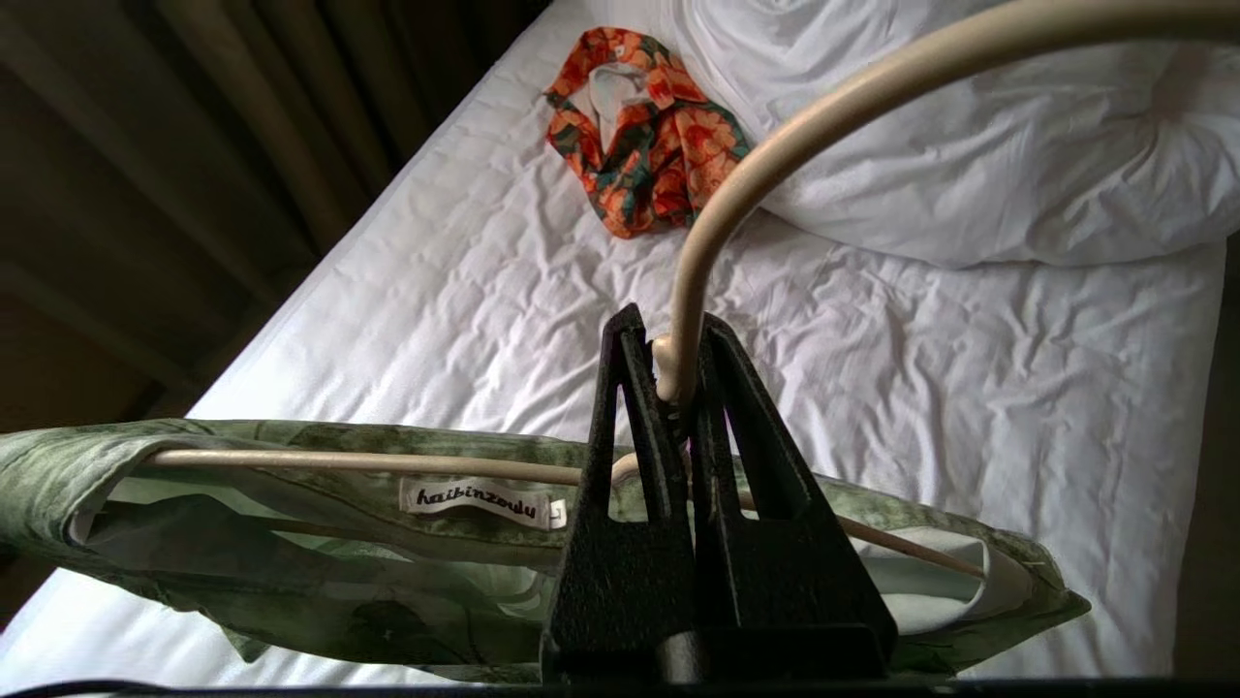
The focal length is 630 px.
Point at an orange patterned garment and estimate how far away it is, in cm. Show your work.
Position in the image: (652, 173)
Opposite edges: (582, 180), (690, 78)
Size in the image = √((690 − 582)² + (180 − 78)²) = 149 px
Real size ≈ 21.9 cm
Depth = focal length × real size / size in the image = 630 × 21.9 / 149 = 92.6 cm
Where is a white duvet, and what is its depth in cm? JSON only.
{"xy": [988, 389], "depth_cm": 76.7}
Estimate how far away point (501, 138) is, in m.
1.044
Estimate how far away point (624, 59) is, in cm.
98.3
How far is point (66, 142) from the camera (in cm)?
125.6
